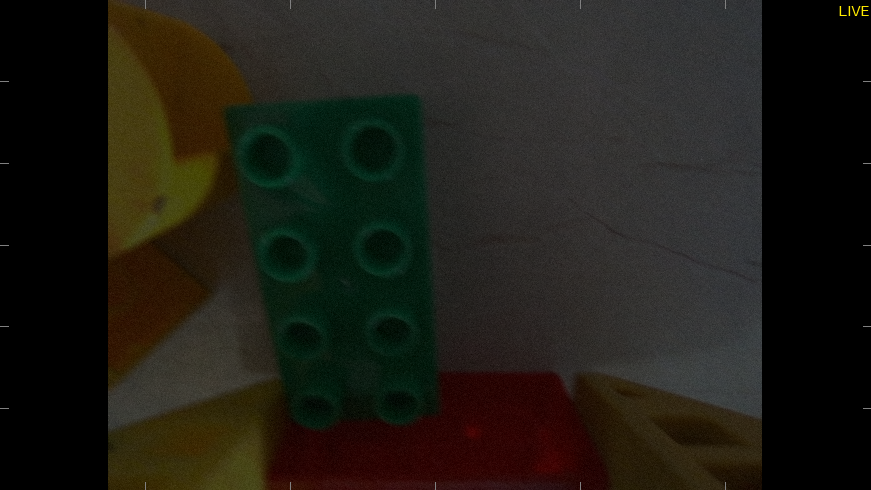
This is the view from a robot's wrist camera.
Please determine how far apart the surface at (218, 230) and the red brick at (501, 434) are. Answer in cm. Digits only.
7.5
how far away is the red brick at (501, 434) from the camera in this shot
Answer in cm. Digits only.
8.1
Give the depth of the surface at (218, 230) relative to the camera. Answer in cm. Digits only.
8.9
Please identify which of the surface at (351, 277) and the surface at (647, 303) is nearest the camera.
surface at (351, 277)
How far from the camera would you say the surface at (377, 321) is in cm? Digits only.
7.0
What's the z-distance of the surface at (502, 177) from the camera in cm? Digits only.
8.6
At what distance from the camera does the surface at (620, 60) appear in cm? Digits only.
7.9
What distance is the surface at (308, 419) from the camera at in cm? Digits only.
7.7
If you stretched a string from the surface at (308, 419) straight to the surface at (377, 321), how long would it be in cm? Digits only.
2.6
